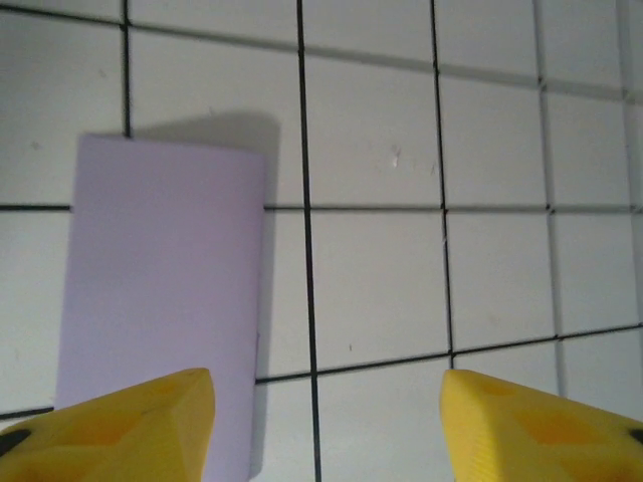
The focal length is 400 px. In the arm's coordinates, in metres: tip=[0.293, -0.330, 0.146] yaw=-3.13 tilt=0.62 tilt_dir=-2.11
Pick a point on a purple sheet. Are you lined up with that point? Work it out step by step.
Purple sheet: pixel (162, 290)
Going straight down, the gripper lands at: (236, 316)
Error right in the image ≈ -0.040 m
Error up in the image ≈ 0.015 m
Image right, in the arm's axes = (cos(yaw), sin(yaw)) = (cos(-3.13), sin(-3.13)) = (-1.000, -0.012)
Image up, in the arm's axes = (-sin(yaw), cos(yaw)) = (0.012, -1.000)
Move = error right × image right + error up × image up = -0.040 × (-1.000, -0.012) + 0.015 × (0.012, -1.000) = (0.040, -0.015) m
Goal = tip + move = (0.293, -0.330) + (0.040, -0.015) = (0.333, -0.345) m
Length of the move = √(0.040² + (-0.015)²) = 0.043 m
Lined up (within 0.02 m)? 0.043 ≥ 0.02, so no
